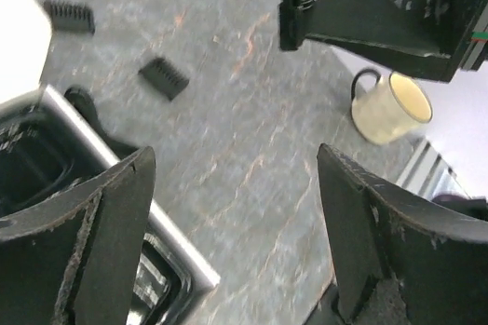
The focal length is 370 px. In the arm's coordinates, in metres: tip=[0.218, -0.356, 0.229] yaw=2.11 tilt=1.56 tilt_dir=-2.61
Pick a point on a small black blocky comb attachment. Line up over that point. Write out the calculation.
Small black blocky comb attachment: pixel (159, 73)
Going straight down, the gripper lands at: (109, 277)
Error right in the picture ~ 0.004 m
Error up in the picture ~ 0.217 m
Picture right, in the arm's axes = (cos(yaw), sin(yaw)) = (cos(2.11), sin(2.11)) = (-0.513, 0.858)
Picture up, in the arm's axes = (-sin(yaw), cos(yaw)) = (-0.858, -0.513)
Move = error right * picture right + error up * picture up = 0.004 * (-0.513, 0.858) + 0.217 * (-0.858, -0.513) = (-0.188, -0.108) m
New position = tip + move = (0.218, -0.356) + (-0.188, -0.108) = (0.030, -0.464) m
Length of the move = sqrt((-0.188)**2 + (-0.108)**2) = 0.217 m
Already lined up (within 0.02 m)? 0.217 >= 0.02, so no
